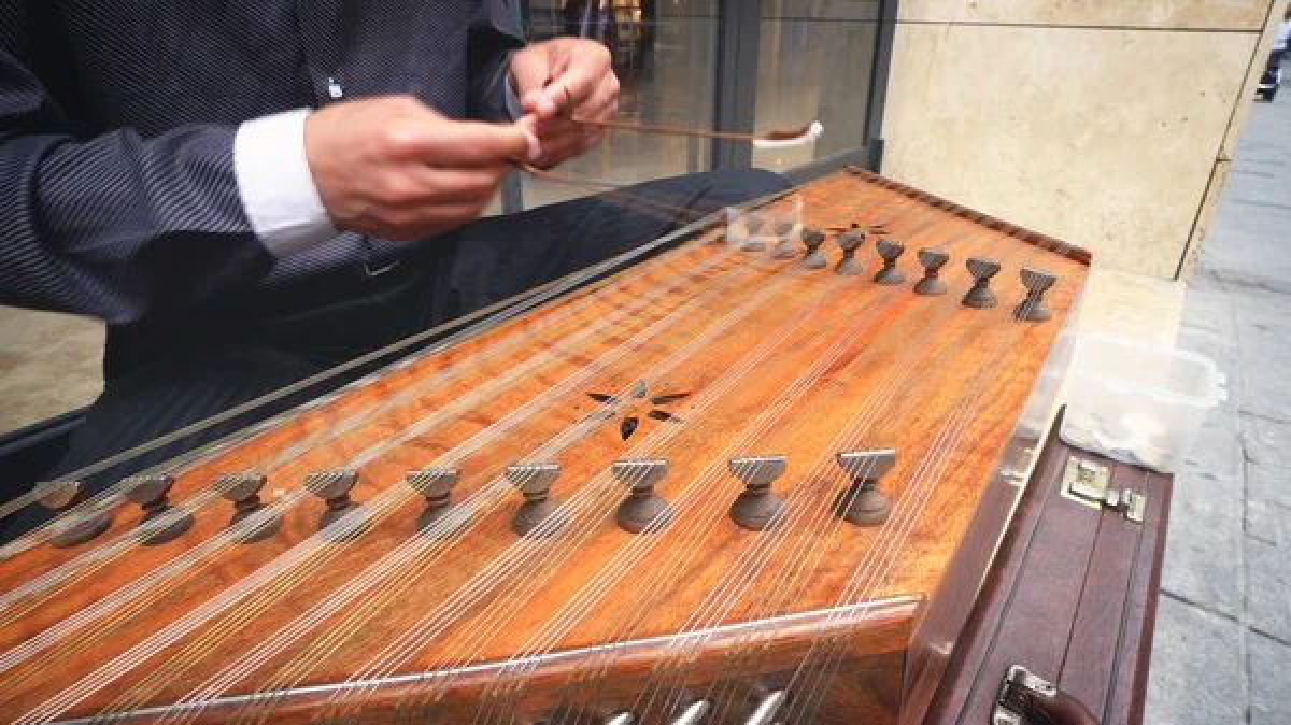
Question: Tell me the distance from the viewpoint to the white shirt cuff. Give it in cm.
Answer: 44.9 centimetres

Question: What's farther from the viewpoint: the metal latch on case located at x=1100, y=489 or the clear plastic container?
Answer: the clear plastic container

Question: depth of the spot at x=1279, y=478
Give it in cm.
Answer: 94.0 centimetres

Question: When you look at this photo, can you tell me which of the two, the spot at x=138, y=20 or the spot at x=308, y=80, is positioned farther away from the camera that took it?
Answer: the spot at x=308, y=80

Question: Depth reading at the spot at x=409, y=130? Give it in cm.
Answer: 41.9 centimetres

